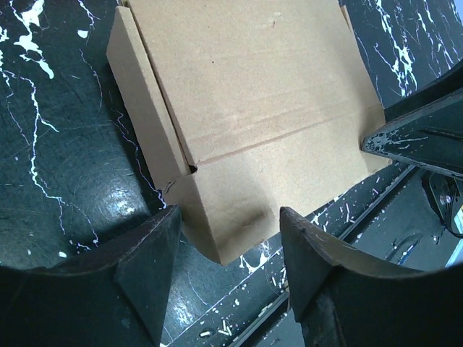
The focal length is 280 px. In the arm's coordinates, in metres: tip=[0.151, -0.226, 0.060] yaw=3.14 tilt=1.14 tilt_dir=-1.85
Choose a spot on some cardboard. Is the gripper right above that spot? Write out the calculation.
Cardboard: pixel (253, 105)
Going straight down, the gripper lands at: (228, 212)
Offset right in the image ≈ 0.011 m
Offset up in the image ≈ 0.061 m
Image right, in the arm's axes = (cos(yaw), sin(yaw)) = (cos(3.14), sin(3.14)) = (-1.000, 0.002)
Image up, in the arm's axes = (-sin(yaw), cos(yaw)) = (-0.002, -1.000)
Move = offset right × image right + offset up × image up = 0.011 × (-1.000, 0.002) + 0.061 × (-0.002, -1.000) = (-0.011, -0.061) m
Goal = tip + move = (0.151, -0.226) + (-0.011, -0.061) = (0.140, -0.287) m
Length of the move = √((-0.011)² + (-0.061)²) = 0.062 m
Lined up (within 0.02 m)? 0.062 ≥ 0.02, so no
